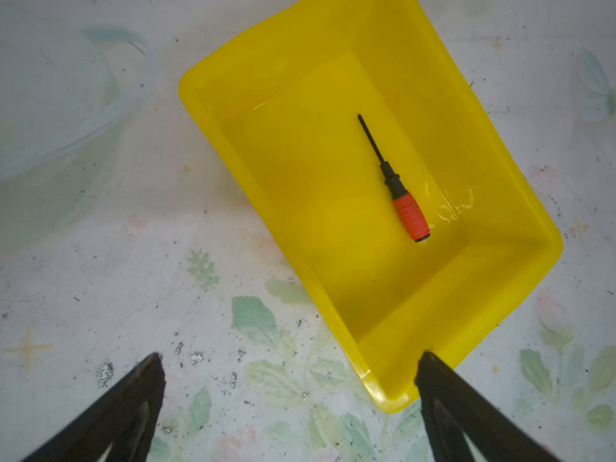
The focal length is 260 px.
The depth of the screwdriver @ (397, 188) is 242 millimetres.
The distance between the lens and the yellow bin @ (292, 180) is 235 millimetres.
The range from the camera to pixel (510, 348) is 278 millimetres.
The screwdriver @ (397, 188) lies at a distance from the yellow bin @ (292, 180) of about 97 millimetres.
Looking through the camera, pixel (449, 294) is about 220 millimetres away.
How much farther pixel (51, 39) is than pixel (243, 68) from the camera: 33 millimetres.
The estimated distance from pixel (273, 302) to pixel (51, 39) is 284 millimetres.
Of pixel (367, 203) and pixel (155, 260), the one nearer the lens is pixel (155, 260).
